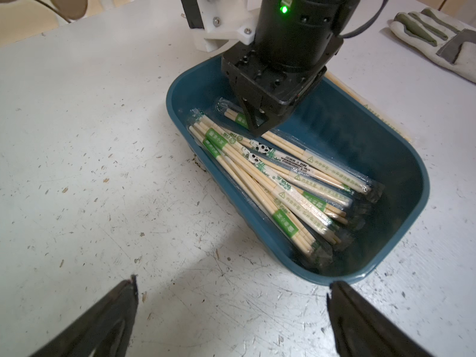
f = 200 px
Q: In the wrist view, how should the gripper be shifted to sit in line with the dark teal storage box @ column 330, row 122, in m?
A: Right by 0.120 m and up by 0.033 m
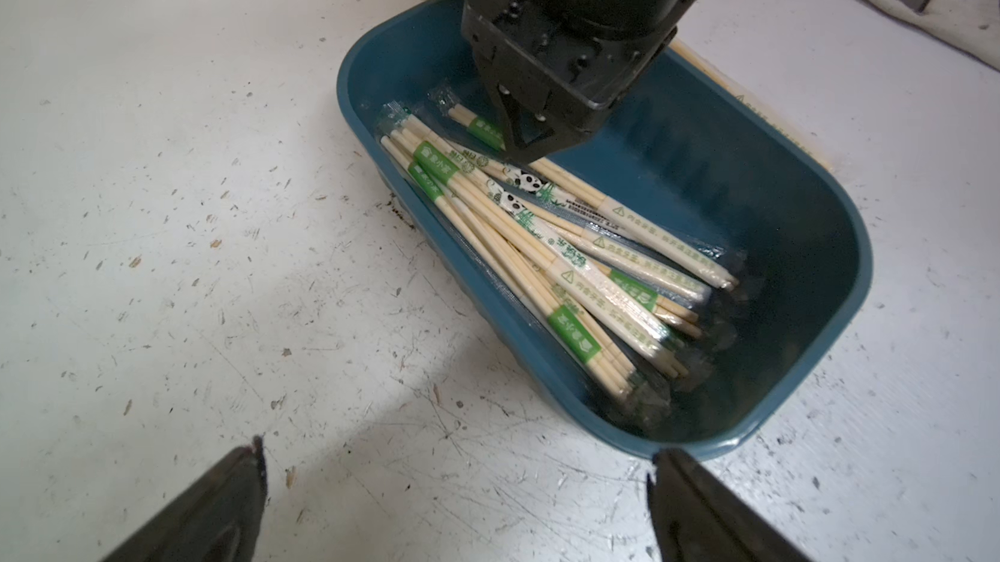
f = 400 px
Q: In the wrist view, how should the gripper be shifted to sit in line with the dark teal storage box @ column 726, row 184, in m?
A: Right by 0.151 m and up by 0.011 m
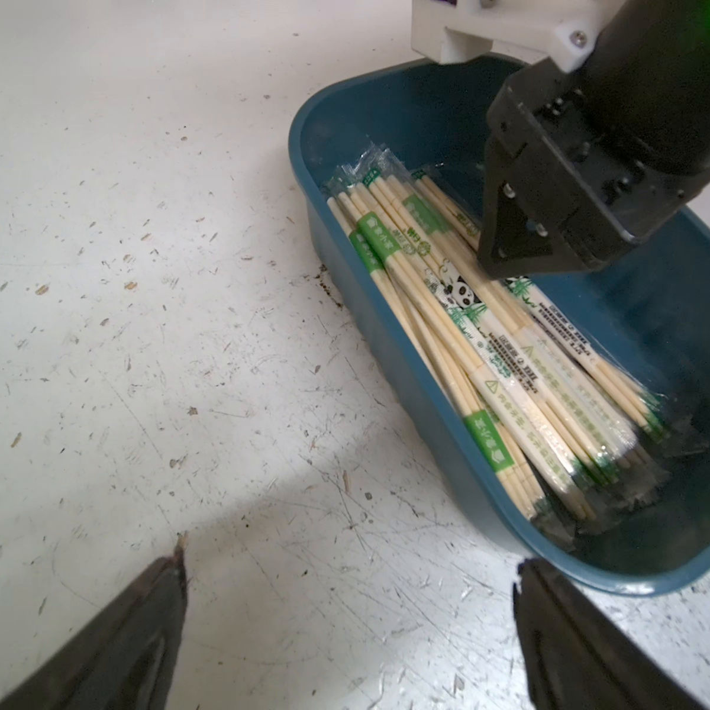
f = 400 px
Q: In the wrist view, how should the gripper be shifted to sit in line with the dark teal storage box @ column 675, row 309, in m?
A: Right by 0.173 m and up by 0.011 m
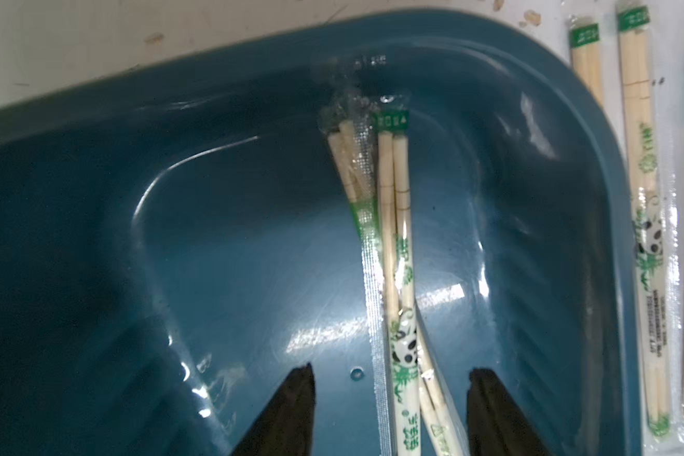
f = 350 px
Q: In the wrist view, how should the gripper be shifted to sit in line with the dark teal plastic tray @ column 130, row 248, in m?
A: Left by 0.094 m and up by 0.014 m
